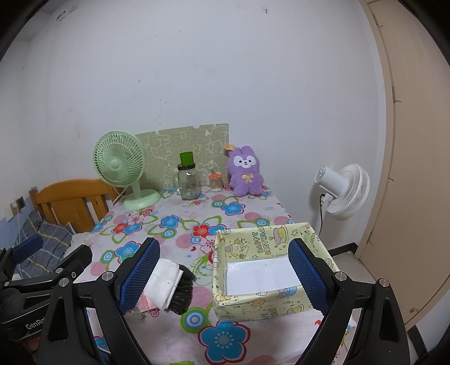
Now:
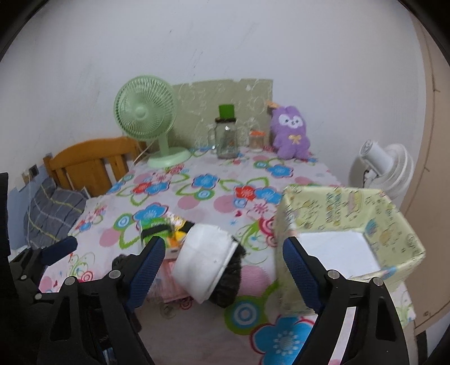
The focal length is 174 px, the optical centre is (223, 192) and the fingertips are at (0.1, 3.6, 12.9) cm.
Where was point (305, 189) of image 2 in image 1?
[234, 230]
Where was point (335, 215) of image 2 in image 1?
[264, 247]
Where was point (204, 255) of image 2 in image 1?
[162, 279]
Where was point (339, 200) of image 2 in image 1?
[264, 236]
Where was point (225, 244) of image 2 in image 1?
[174, 272]
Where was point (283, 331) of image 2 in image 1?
[221, 331]
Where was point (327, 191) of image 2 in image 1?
[252, 230]
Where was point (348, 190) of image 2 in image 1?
[272, 227]
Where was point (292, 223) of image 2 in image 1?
[214, 257]
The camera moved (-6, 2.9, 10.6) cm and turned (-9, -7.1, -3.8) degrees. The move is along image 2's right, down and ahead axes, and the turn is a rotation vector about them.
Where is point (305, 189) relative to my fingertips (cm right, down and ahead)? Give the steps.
In image 1: (234, 230)
Lens distortion: too large to triangulate
Depth ~ 23.5 cm
Right of the camera ~ 12.0 cm
Down from the camera ~ -0.5 cm
Offset = (right, down, depth) - fingertips = (12.0, -0.5, 23.5) - (0.1, 3.6, 12.9) = (11.9, -4.1, 10.6) cm
Would the fingertips close on that exact spot? no
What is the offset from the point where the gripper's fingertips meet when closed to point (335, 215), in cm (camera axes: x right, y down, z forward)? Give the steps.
In image 1: (264, 247)
Lens distortion: too large to triangulate
Depth ~ 24.3 cm
Right of the camera ~ 18.6 cm
Down from the camera ~ 3.8 cm
Offset = (right, down, depth) - fingertips = (18.6, 3.8, 24.3) - (0.1, 3.6, 12.9) = (18.5, 0.2, 11.4) cm
Would the fingertips close on that exact spot? no
